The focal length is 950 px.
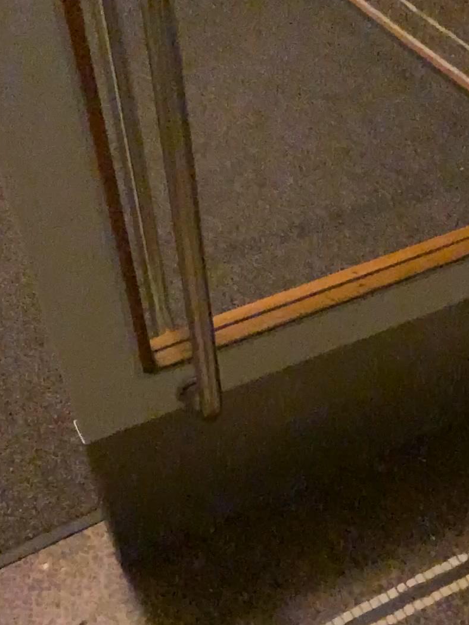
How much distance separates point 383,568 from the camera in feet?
4.83

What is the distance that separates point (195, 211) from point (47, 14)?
1.18ft

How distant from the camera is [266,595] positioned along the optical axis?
4.77 ft

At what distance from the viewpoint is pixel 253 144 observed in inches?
90.9

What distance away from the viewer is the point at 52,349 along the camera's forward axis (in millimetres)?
1146

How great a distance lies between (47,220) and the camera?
1020 mm

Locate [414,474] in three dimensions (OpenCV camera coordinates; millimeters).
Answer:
(304, 275, 1589)

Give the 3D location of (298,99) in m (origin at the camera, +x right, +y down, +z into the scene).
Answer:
(0.16, -0.55, 2.44)

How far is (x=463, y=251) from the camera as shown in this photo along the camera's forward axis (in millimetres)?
1370

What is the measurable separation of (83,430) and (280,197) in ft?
3.36

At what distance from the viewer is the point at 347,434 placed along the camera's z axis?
153 centimetres

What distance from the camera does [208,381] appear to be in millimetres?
1185

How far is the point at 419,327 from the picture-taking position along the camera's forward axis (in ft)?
4.63

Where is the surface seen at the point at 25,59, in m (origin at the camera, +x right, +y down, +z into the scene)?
(-0.19, -0.24, 0.90)

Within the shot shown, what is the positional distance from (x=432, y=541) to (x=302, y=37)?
5.38 feet
